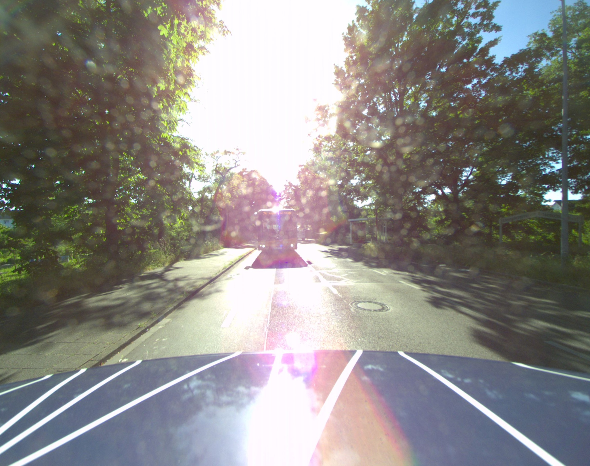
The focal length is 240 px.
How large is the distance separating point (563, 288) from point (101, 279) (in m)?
12.2

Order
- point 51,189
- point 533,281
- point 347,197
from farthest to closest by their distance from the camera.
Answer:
point 347,197 > point 51,189 > point 533,281

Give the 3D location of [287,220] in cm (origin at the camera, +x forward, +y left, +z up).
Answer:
(1558, 59, 81)

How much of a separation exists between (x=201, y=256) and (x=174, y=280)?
6.81 m

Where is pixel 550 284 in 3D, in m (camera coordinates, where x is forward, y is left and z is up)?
(6.59, -6.64, -1.35)

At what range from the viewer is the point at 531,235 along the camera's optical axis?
63.7ft

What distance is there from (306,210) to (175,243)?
41938 millimetres

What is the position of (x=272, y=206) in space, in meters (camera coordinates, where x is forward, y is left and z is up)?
(43.72, 4.28, 4.91)

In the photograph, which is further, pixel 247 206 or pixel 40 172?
pixel 247 206

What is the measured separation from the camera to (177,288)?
6.58m

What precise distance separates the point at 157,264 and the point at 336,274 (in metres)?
7.41

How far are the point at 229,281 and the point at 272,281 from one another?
150 centimetres

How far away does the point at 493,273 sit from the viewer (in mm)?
8377

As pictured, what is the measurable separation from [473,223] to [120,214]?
25777mm

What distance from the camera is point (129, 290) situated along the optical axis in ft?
20.4

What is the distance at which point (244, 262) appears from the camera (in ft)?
41.8

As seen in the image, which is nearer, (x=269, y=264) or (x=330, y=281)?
(x=330, y=281)

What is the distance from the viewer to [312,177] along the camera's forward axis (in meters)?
29.5

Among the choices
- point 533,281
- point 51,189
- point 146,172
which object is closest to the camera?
point 146,172

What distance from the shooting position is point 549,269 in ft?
22.4

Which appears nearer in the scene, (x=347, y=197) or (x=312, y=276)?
(x=312, y=276)

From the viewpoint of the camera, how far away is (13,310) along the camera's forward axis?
4354 millimetres

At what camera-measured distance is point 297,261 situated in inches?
493
